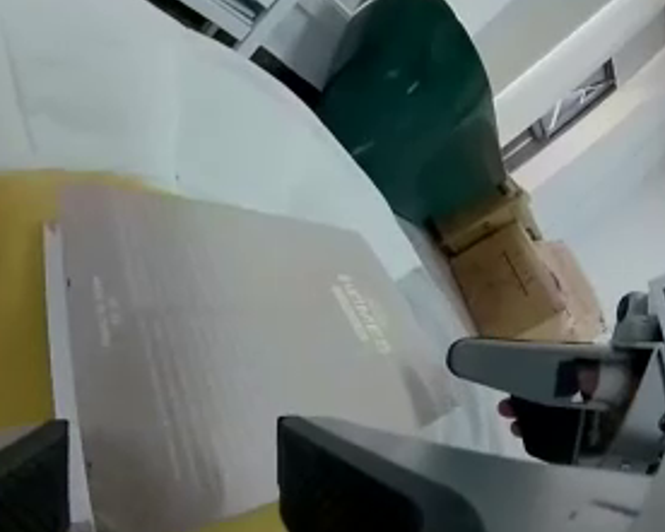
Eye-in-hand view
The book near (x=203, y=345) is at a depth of 154 millimetres.
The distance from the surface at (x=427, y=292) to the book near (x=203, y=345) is 438 millimetres.
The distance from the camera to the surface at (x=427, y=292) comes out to 549 millimetres.
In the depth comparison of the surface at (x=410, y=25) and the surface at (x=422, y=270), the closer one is the surface at (x=422, y=270).
